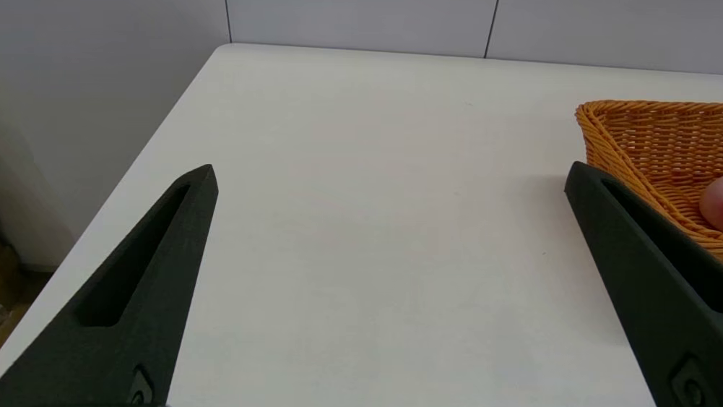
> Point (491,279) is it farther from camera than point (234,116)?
no
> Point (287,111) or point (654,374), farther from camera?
point (287,111)
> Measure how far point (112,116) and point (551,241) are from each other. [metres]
around 0.745m
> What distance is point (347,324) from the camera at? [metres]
around 0.340m
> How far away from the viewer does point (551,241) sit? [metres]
around 0.420m
